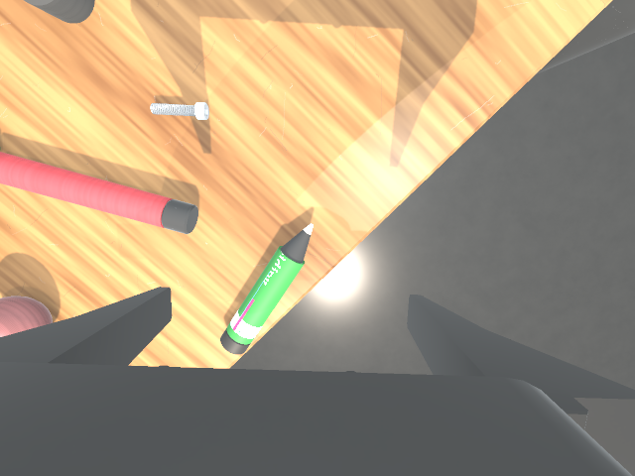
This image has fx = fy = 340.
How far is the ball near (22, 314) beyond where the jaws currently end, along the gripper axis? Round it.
2 inches
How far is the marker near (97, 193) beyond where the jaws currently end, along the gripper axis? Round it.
2 inches
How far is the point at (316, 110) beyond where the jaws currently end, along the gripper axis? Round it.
3 inches
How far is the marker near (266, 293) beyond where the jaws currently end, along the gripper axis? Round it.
2 inches
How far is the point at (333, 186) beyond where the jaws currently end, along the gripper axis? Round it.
3 inches
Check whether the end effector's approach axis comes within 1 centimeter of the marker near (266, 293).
nope
